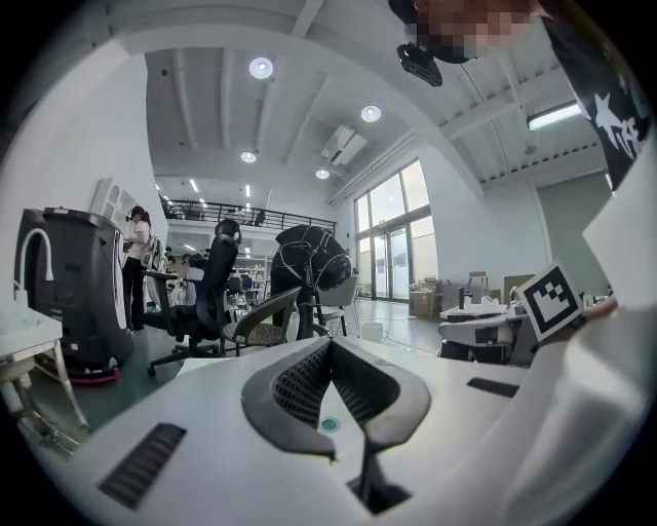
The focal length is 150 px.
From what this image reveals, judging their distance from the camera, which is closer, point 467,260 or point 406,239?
point 467,260

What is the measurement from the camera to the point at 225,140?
13.820 ft

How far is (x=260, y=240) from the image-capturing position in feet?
19.324

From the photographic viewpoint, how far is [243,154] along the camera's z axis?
414.3 cm

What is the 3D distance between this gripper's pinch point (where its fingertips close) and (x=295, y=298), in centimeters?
79.9

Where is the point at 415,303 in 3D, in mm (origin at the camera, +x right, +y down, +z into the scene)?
(1815, 858, 2932)

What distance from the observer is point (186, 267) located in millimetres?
1225

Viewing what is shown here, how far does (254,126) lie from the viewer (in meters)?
4.125

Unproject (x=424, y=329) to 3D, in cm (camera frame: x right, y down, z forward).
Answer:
(145.1, 100.9, 201.5)

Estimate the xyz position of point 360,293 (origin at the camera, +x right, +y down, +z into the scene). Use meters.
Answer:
(1.286, 1.217, 5.969)

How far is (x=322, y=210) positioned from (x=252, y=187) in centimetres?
325.0

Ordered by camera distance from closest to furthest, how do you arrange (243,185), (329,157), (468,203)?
(468,203) → (329,157) → (243,185)

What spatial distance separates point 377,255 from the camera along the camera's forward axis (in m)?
5.353

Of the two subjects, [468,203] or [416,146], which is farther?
[416,146]

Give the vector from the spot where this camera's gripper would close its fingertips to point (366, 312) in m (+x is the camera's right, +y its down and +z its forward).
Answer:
(0.895, 1.121, 3.347)

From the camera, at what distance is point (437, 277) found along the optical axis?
3154mm

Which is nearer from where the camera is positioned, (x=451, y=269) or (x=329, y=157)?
(x=451, y=269)

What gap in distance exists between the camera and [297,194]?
6.419 metres

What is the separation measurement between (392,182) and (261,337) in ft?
18.489

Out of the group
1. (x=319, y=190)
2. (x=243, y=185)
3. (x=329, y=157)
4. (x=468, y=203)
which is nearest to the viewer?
(x=468, y=203)

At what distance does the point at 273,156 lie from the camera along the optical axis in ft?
17.839

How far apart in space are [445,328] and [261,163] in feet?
23.829

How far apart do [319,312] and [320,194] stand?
6.679m

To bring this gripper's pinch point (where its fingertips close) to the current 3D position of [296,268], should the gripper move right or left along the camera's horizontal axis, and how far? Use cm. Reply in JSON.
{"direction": "left", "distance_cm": 29.4}

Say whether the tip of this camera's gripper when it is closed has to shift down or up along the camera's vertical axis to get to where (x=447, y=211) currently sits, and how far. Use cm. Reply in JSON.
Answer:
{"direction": "up", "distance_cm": 122.1}

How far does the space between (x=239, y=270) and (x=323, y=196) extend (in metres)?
4.901

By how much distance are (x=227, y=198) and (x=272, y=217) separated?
7.356ft
